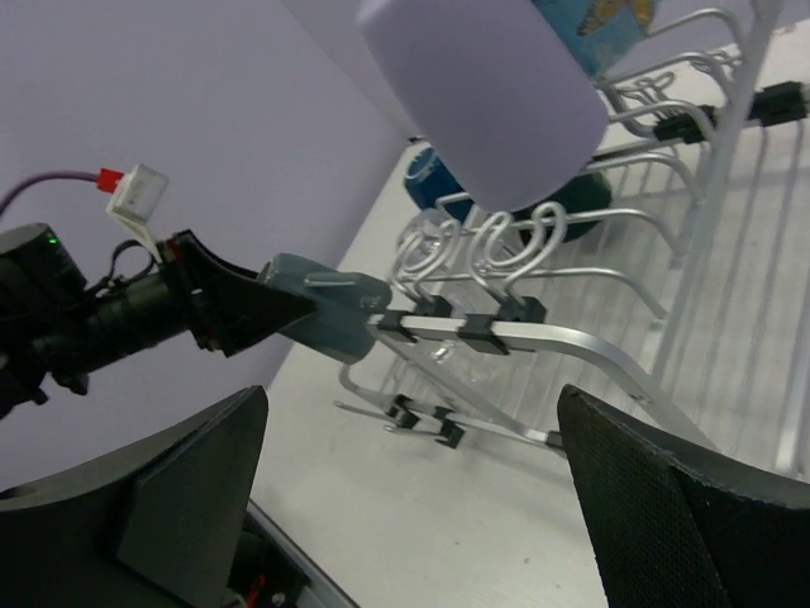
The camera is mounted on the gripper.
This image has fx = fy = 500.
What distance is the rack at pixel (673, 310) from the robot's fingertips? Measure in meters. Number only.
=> 0.114
